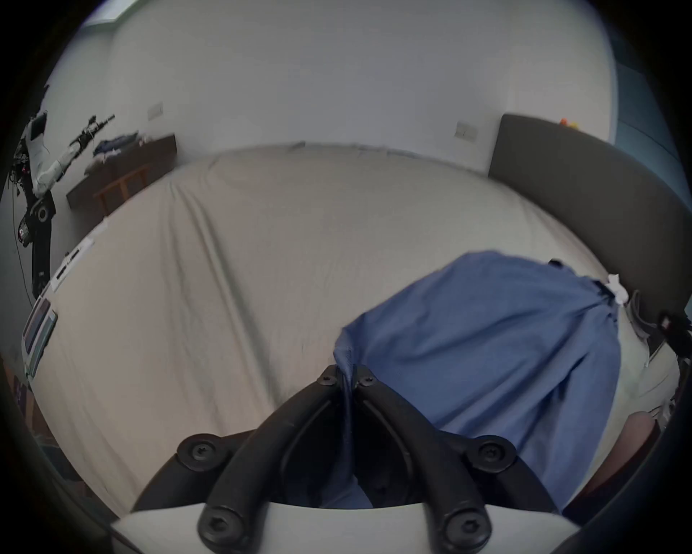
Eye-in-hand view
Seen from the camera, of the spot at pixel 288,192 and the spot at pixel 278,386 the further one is the spot at pixel 288,192.
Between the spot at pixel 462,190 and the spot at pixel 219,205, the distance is 28.8 inches.
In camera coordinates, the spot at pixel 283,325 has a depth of 7.4 inches.
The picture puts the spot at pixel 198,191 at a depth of 18.3 inches.
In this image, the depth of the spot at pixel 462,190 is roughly 23.5 inches.
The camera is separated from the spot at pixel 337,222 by 13.2 inches.
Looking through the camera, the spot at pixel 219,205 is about 15.1 inches away.
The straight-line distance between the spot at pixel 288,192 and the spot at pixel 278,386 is 16.1 inches.
